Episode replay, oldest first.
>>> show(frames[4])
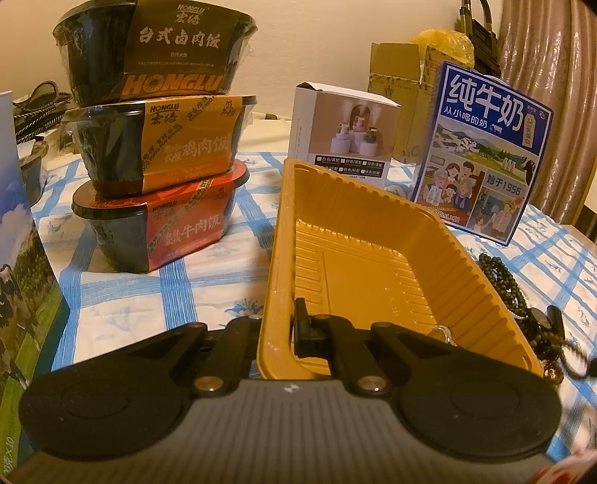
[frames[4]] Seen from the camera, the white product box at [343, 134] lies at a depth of 14.1 inches.
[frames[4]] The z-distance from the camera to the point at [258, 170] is 21.7 inches.
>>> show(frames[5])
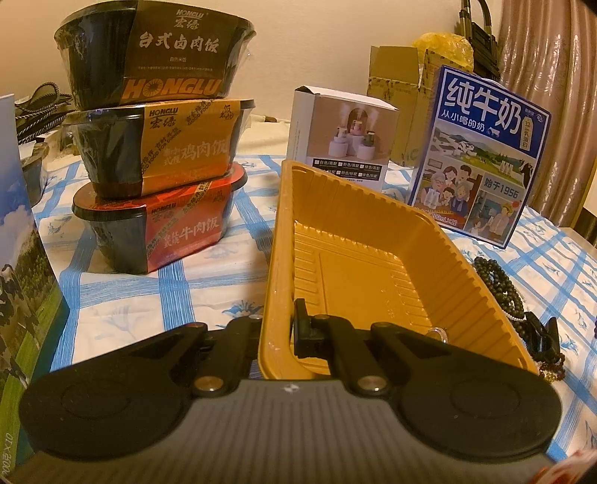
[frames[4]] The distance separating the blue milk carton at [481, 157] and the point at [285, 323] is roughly 17.7 inches.
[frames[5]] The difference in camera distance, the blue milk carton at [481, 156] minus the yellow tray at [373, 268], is 2.8 inches.
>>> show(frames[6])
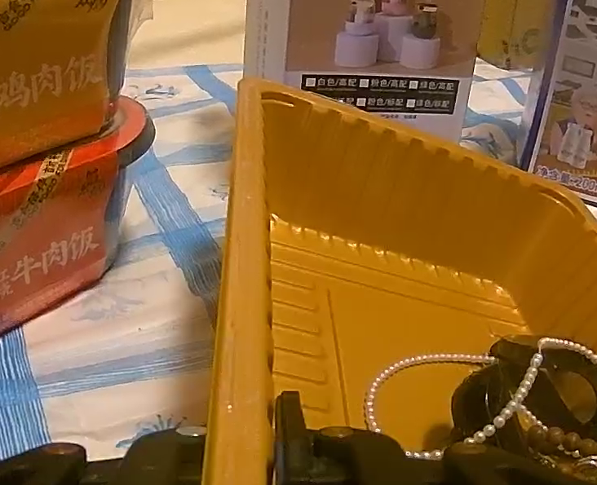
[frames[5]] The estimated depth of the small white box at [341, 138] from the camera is 14.3 inches.
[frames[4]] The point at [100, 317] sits 7.8 inches from the camera.
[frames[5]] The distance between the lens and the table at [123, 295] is 8.9 inches.
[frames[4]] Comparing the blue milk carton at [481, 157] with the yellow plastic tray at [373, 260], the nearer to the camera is the yellow plastic tray.
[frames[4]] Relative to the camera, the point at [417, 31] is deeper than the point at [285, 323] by 36.5 inches.
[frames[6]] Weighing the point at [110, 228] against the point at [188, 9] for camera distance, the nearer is the point at [110, 228].
